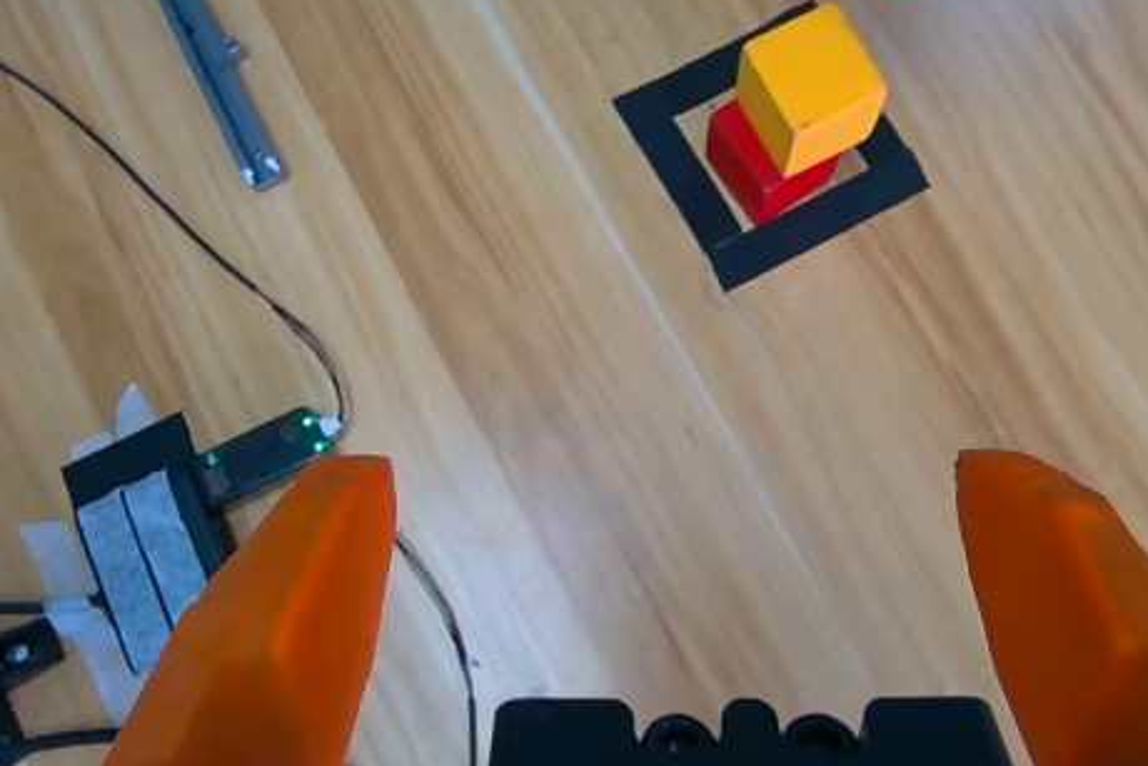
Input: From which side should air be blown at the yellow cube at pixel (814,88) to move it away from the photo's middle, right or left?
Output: left
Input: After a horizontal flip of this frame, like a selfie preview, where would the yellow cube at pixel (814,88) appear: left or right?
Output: left
